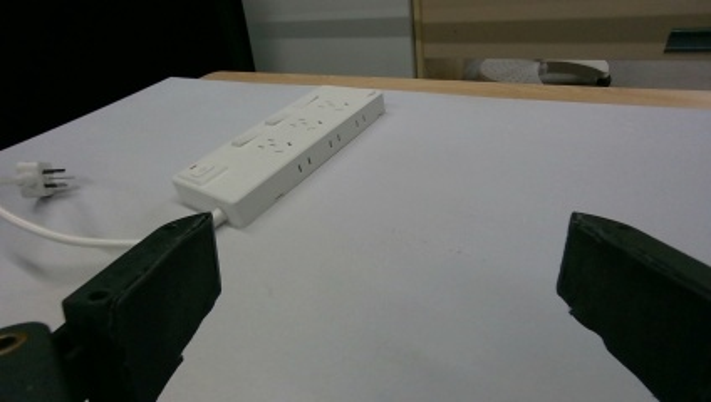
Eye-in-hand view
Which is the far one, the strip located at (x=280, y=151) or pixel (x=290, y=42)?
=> Pixel (x=290, y=42).
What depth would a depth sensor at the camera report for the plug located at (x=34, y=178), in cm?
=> About 34.0cm.
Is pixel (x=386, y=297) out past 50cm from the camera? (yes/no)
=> No.
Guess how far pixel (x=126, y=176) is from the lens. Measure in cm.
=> About 37.6cm.
